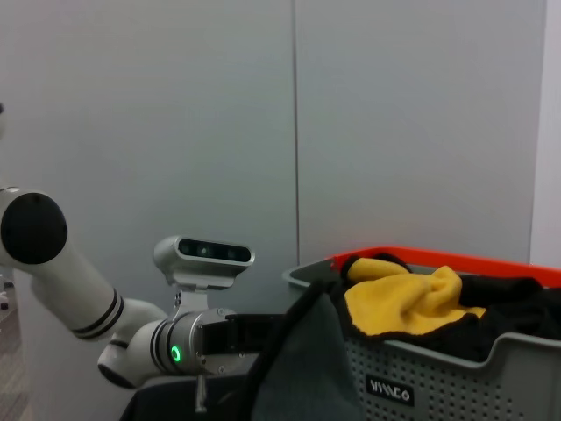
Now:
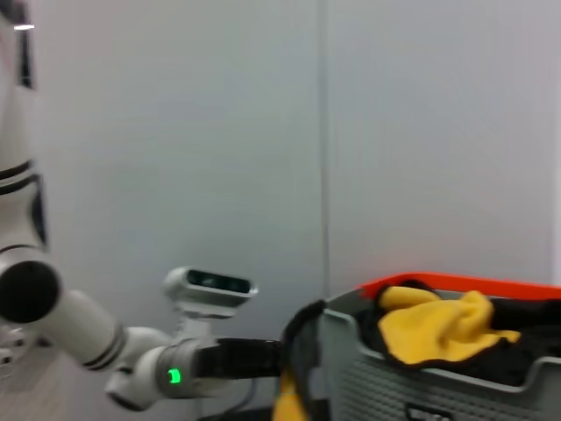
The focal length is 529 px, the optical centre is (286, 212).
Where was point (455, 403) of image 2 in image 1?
[416, 377]
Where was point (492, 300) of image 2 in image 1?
[462, 276]
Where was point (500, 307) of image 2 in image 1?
[470, 283]
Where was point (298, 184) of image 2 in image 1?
[271, 149]
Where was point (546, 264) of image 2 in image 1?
[522, 243]
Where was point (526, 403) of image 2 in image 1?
[487, 380]
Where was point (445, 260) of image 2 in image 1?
[420, 234]
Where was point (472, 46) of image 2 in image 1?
[459, 13]
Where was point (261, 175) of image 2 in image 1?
[232, 138]
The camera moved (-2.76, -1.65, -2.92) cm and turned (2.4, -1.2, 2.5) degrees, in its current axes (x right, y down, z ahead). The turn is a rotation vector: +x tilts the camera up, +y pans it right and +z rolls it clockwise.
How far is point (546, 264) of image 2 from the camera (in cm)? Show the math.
Match in image 1: (522, 243)
Lens distortion: small
Without the rotation = (522, 243) rotated by (-2.4, 1.2, -2.5) degrees = (538, 255)
Parallax in y = 255 - 264 = -9 px, too small to triangulate
Estimated depth: about 89.1 cm
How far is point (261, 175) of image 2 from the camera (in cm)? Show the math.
Match in image 1: (232, 138)
Lens distortion: small
Without the rotation = (232, 138) rotated by (-2.4, 1.2, -2.5) degrees = (241, 163)
Parallax in x = 241 - 261 = -20 px
Pixels from centre = 241 - 286 = -45 px
Depth = (focal length * move right - pixels from centre * move ahead) / parallax = (529 * (-2.76) - (-45) * (-2.92)) / (-20) = (-1460.04 - 131.4) / (-20) = -1591.44 / (-20) = 79.6 cm
